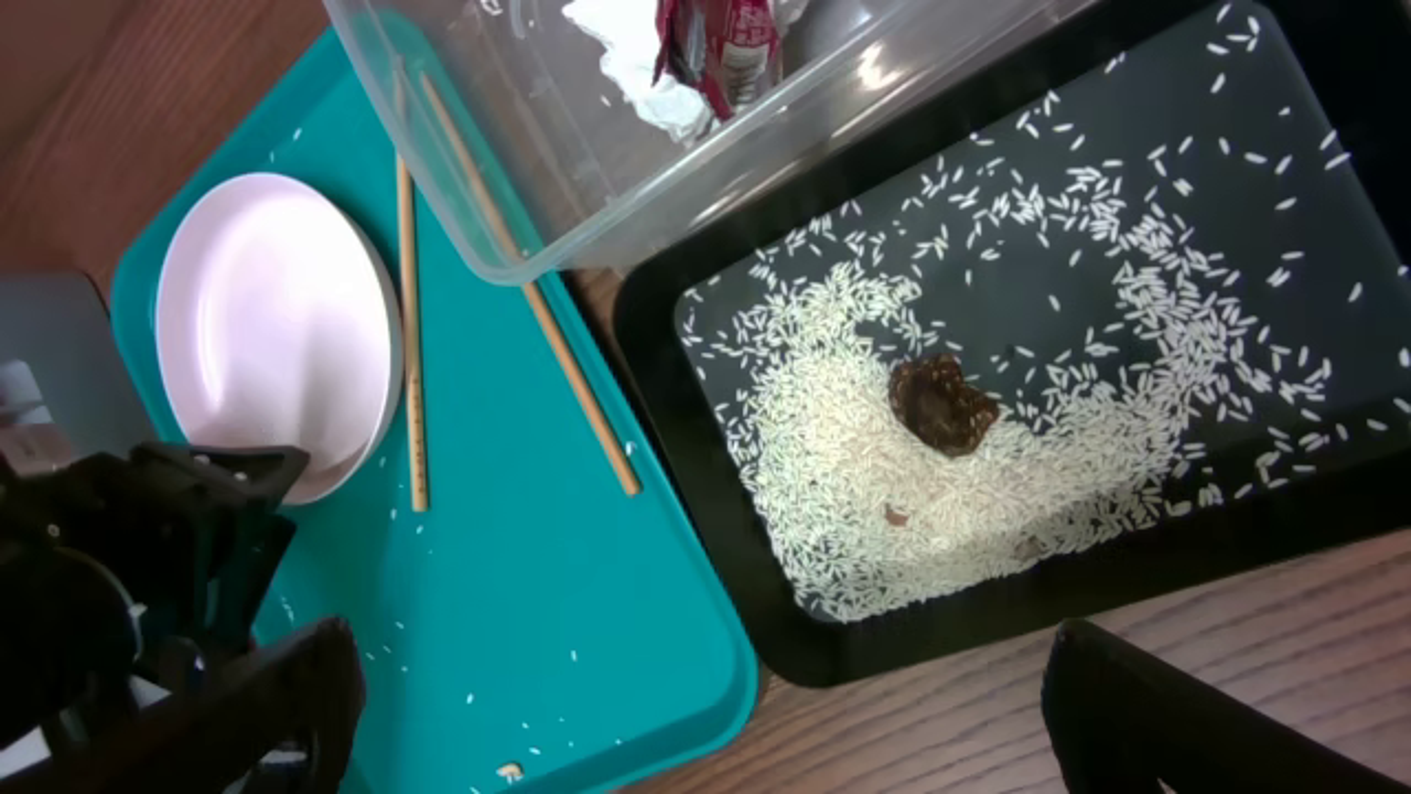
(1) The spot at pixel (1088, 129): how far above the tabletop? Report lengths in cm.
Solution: 0.0 cm
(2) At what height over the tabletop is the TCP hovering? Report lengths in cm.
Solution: 22.4 cm
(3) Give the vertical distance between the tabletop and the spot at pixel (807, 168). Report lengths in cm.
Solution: 1.6 cm
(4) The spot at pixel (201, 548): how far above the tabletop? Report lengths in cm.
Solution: 11.6 cm
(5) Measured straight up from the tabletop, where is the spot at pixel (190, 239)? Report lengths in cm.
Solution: 1.9 cm
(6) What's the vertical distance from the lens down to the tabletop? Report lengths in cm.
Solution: 30.7 cm
